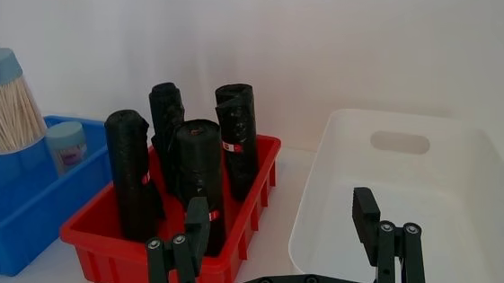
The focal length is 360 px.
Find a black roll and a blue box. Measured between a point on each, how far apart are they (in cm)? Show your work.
Black roll: pixel (139, 199), depth: about 39.0 cm
Blue box: pixel (31, 200), depth: about 38.8 cm
Gap across the image: about 12.0 cm
Depth gap = 39.0 - 38.8 = 0.2 cm
Straight-line distance = sqrt(gap across the image^2 + depth gap^2) = sqrt(12.0^2 + 0.2^2) = 12.0 cm
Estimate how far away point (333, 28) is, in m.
0.526
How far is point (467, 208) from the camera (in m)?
0.443
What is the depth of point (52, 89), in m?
0.729
